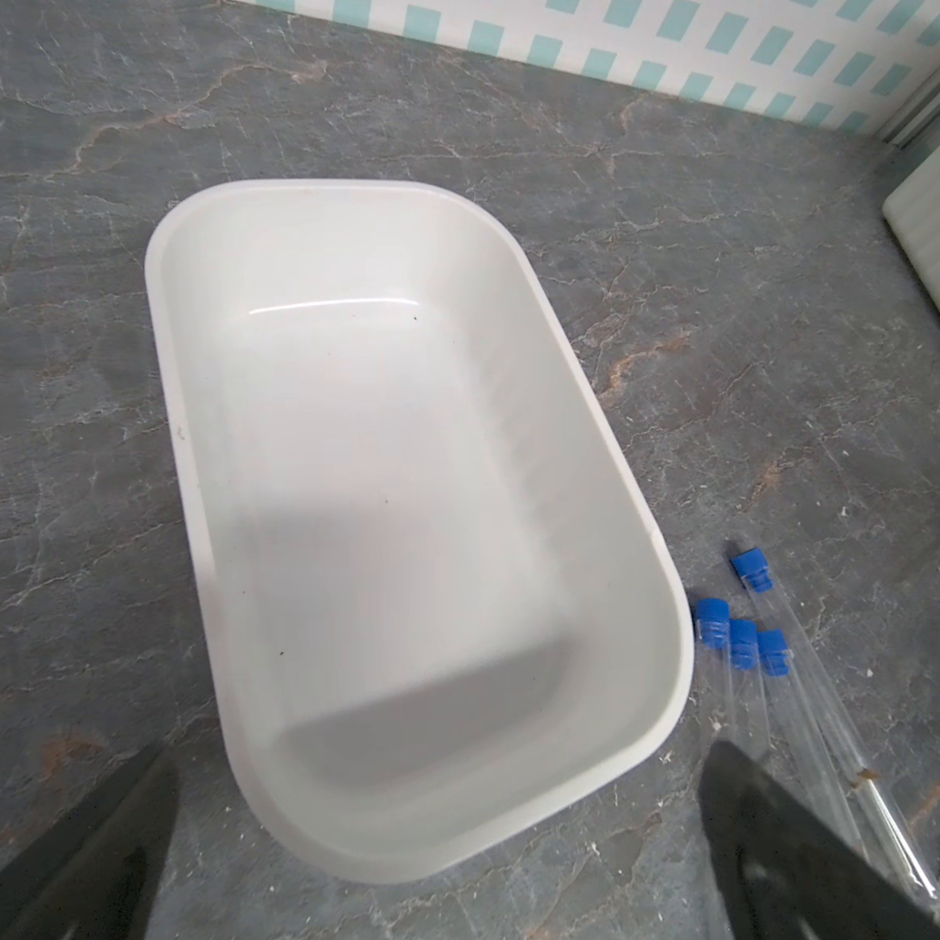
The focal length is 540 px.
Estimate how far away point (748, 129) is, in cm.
52.6
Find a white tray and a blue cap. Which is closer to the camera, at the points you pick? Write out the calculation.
White tray: pixel (446, 618), depth: about 23.5 cm
Blue cap: pixel (752, 568), depth: about 28.7 cm
Depths: 23.5 < 28.7
Closer to the camera: white tray
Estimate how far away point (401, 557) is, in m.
0.24
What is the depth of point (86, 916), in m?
0.08
